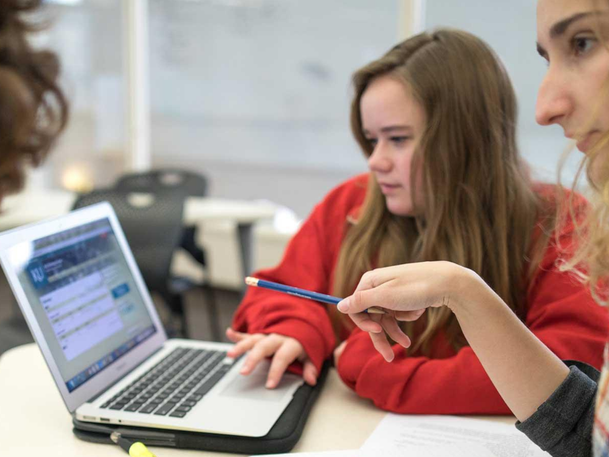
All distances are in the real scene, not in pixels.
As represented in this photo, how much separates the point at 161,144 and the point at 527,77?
2658 millimetres

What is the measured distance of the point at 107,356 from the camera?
3.50 feet

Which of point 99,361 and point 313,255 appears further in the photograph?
point 313,255

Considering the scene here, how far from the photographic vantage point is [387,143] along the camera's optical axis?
51.4 inches

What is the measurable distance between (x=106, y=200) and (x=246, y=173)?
227 cm

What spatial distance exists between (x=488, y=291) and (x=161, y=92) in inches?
174

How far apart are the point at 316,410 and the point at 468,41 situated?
72 cm

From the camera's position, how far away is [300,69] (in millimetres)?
4220

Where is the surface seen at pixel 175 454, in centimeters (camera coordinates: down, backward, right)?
(30, -91, -17)

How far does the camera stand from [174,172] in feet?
9.90

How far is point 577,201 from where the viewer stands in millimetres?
1161

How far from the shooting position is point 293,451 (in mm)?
937

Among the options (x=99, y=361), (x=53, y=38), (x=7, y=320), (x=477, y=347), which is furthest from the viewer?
(x=53, y=38)

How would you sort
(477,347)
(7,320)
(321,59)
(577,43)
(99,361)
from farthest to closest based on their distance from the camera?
(321,59)
(7,320)
(99,361)
(477,347)
(577,43)

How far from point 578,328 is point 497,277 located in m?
0.17

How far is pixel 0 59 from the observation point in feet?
1.89

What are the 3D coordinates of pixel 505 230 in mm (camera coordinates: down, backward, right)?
(3, -1217, 349)

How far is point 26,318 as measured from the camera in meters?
0.92

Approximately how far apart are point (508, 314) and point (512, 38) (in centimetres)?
286

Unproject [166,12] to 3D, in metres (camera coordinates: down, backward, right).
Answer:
(-1.47, -4.84, -0.95)

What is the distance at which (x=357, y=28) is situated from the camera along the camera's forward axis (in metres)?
3.91

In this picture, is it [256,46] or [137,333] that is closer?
[137,333]

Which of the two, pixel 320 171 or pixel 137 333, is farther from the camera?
pixel 320 171
